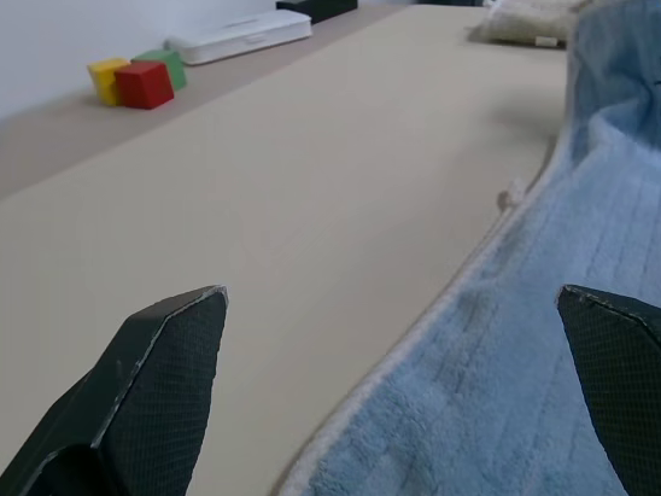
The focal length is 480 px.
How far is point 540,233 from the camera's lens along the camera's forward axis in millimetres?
250

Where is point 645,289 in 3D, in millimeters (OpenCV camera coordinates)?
(151, 20, 219)

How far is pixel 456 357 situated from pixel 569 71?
0.954 feet

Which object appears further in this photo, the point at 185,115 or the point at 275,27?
the point at 275,27

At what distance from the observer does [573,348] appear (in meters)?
0.093

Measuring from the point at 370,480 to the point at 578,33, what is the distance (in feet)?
1.180

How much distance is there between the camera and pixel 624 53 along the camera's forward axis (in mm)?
332

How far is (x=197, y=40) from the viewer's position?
0.651 metres

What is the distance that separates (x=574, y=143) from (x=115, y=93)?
47.5cm

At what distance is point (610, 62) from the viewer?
341 millimetres

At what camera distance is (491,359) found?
0.189m

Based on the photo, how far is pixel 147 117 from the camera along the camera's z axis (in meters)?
0.504

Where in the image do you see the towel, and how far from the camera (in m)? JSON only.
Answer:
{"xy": [516, 367], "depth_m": 0.185}

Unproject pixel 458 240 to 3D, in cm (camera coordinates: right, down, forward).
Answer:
(7.3, -0.4, 26.9)

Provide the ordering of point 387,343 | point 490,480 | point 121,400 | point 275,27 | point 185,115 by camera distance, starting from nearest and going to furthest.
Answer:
point 121,400
point 490,480
point 387,343
point 185,115
point 275,27

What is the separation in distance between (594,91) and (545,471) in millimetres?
310

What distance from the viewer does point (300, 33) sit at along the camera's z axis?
71.6 centimetres

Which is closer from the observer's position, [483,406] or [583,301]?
[583,301]
